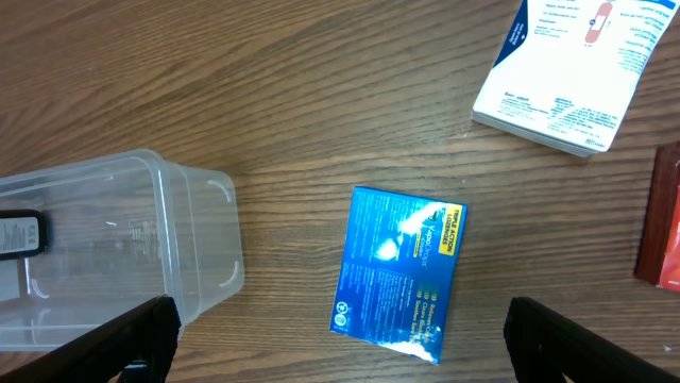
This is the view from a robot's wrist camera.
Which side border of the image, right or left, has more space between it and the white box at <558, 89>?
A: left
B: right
A
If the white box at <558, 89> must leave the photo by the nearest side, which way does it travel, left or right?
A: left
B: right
B
